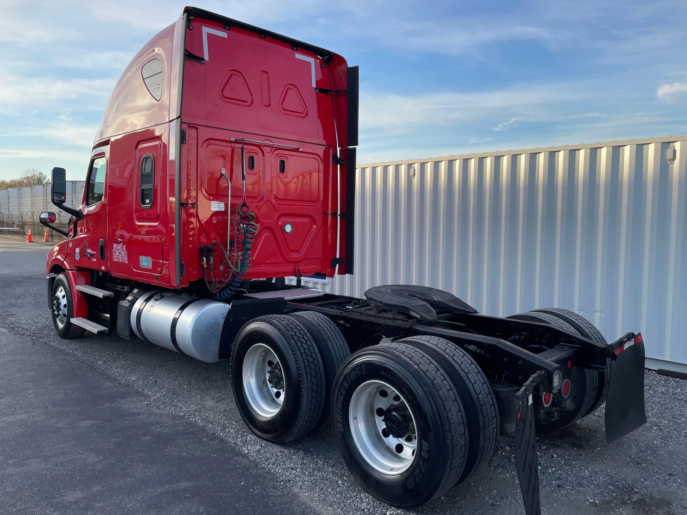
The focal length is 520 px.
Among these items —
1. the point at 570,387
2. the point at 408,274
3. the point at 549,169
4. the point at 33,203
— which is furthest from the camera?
the point at 33,203

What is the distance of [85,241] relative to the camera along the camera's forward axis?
6629 millimetres

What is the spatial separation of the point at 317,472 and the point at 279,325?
1085mm

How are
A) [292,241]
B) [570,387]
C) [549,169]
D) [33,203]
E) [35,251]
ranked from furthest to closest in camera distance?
[33,203] > [35,251] > [549,169] > [292,241] > [570,387]

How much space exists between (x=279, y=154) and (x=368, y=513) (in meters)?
3.63

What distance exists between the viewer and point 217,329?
501 cm

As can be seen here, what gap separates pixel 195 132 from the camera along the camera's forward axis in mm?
4881

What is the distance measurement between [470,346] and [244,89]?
3406 mm

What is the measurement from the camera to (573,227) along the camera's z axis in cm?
669

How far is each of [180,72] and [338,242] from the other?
2477 mm

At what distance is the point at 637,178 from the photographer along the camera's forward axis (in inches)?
244

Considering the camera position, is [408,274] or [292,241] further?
[408,274]

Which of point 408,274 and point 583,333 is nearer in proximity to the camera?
point 583,333

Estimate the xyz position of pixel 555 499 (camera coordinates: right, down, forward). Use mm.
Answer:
(1340, 1534, 3327)

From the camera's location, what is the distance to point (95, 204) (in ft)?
20.9

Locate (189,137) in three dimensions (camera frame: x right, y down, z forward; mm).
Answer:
(-1431, -1115, 4841)

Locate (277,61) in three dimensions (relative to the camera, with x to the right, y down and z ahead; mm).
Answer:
(-694, -2057, 5484)

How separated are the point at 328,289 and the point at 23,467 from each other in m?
6.56

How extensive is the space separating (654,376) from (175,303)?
540cm

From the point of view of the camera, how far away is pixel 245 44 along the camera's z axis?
207 inches

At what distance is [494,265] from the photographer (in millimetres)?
7373

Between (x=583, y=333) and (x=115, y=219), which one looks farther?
(x=115, y=219)

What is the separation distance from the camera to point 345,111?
592 centimetres
